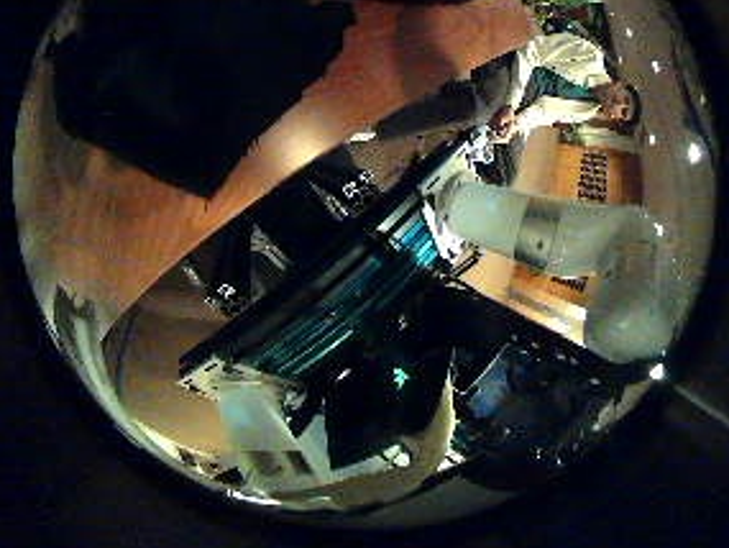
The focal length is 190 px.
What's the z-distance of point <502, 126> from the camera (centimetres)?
49.3
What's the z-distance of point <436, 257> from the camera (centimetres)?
33.3
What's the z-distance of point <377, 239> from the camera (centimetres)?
24.4
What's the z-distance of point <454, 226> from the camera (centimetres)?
26.8
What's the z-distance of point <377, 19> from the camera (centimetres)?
5.4
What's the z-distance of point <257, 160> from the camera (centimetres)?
8.9
